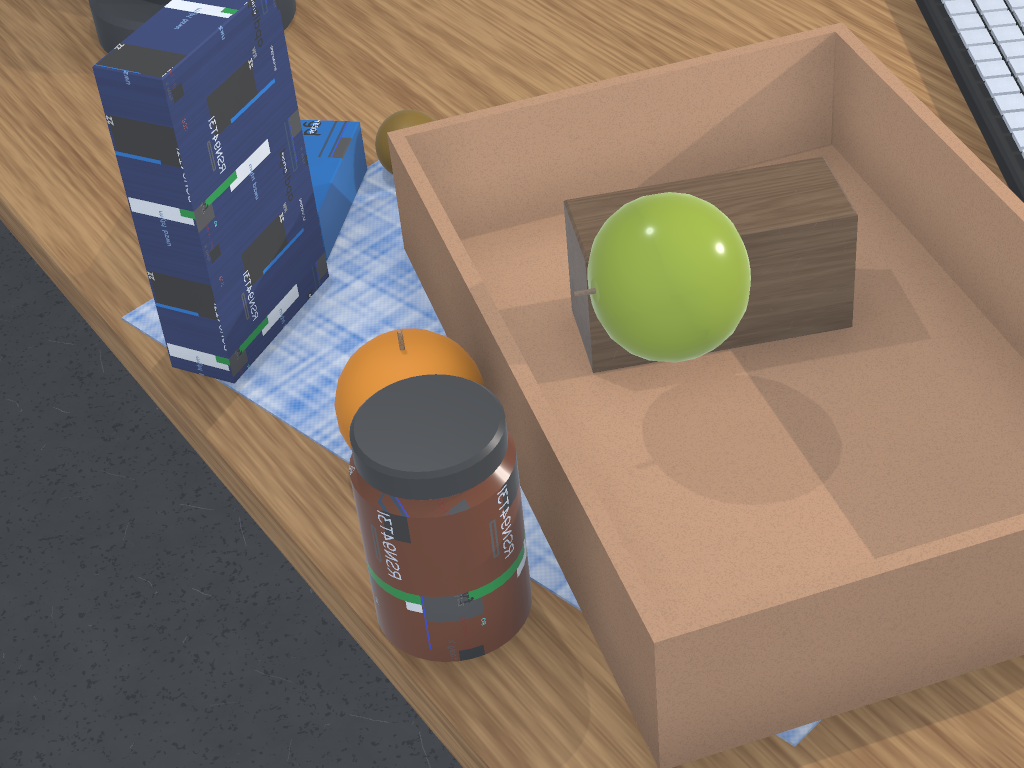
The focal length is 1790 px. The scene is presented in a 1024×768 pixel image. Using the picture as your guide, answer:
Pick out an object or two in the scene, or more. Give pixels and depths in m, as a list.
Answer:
- box [215, 177]: 0.844 m

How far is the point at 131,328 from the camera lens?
948mm

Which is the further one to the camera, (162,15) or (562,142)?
(562,142)

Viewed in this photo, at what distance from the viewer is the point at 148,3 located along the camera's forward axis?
1.155 m

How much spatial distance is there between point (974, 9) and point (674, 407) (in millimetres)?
398

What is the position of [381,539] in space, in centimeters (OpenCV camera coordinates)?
(-5.2, 6.2, 70.8)

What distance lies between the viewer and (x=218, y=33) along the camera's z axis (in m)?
0.820

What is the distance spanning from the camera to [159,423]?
210.8 cm

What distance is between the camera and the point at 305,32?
118.0 centimetres

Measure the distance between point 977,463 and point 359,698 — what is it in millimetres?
1054

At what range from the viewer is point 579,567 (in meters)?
0.745

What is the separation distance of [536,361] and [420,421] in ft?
0.646

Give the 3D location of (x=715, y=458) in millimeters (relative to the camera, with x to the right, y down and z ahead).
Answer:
(94, 34, 827)

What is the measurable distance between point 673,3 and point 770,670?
1.988 ft

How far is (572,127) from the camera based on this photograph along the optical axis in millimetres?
957

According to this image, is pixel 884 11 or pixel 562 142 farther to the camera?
pixel 884 11

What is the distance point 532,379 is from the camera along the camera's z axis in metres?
0.769

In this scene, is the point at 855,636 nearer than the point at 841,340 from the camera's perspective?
Yes
